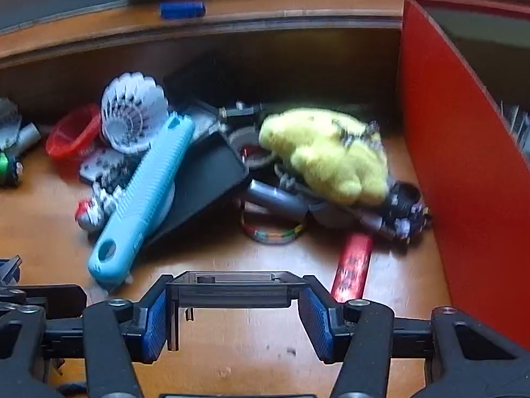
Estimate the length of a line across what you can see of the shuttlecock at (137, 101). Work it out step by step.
Actual size ≈ 6.9 cm
Opposite edges: (108, 144), (154, 78)
Apparent size = sqrt((154 - 108)^2 + (144 - 78)^2) = 80 px
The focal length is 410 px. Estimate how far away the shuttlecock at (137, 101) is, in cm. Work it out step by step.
Depth = focal length * actual size / apparent size = 410 * 6.9 / 80 = 35.4 cm
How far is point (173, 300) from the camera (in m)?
0.124
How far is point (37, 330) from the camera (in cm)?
7.5
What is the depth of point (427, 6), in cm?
30.3
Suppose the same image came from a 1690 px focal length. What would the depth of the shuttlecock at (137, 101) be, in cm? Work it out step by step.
Depth = focal length * actual size / apparent size = 1690 * 6.9 / 80 = 145.8 cm
